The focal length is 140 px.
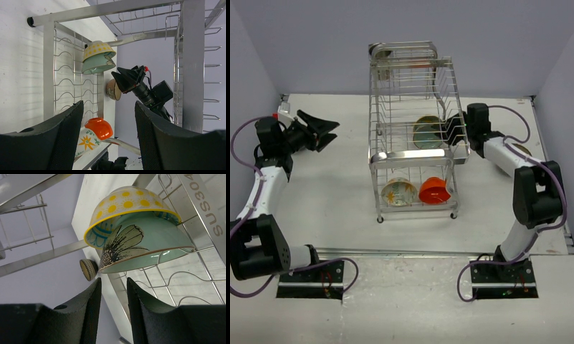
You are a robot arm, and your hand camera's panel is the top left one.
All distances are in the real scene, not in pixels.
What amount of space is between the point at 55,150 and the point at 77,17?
275 millimetres

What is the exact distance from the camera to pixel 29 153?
0.06 meters

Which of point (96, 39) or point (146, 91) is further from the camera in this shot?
point (96, 39)

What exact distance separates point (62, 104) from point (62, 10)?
30.0 centimetres

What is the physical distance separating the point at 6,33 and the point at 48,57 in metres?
0.09

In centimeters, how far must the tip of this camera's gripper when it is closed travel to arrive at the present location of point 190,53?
15.1

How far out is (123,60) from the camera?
1.01 metres

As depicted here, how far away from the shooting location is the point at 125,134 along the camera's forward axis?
38.27 inches

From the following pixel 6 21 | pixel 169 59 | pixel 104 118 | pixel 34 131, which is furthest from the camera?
pixel 169 59

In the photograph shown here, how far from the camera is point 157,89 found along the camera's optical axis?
0.51 metres

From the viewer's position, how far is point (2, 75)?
0.891 feet

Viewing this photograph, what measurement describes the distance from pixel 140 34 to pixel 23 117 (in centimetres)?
40.9

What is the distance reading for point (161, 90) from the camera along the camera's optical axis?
509 mm

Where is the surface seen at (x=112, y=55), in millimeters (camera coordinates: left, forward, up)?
(10, 503, 111)

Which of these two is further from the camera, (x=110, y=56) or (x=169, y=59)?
(x=169, y=59)

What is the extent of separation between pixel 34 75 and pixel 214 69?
91.8cm

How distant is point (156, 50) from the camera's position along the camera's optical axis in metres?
0.94

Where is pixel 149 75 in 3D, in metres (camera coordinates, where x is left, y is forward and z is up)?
(-0.230, 0.936, 0.071)

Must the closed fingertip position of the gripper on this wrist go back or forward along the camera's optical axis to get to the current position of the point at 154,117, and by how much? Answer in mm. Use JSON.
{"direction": "back", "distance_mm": 50}

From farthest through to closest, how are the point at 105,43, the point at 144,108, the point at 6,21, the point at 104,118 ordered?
1. the point at 104,118
2. the point at 105,43
3. the point at 6,21
4. the point at 144,108

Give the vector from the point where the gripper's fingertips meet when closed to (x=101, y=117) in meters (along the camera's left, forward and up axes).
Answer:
(0.044, 0.378, -0.095)

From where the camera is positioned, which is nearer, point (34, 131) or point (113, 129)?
point (34, 131)

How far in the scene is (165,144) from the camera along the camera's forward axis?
6.1 centimetres

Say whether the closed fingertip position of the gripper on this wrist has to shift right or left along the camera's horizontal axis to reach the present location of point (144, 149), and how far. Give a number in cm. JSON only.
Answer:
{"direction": "right", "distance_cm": 3.0}

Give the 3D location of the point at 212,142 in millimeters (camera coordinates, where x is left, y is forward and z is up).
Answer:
(-27, 37, -15)

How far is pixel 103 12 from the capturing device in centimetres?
26.0

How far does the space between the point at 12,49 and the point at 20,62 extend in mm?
31
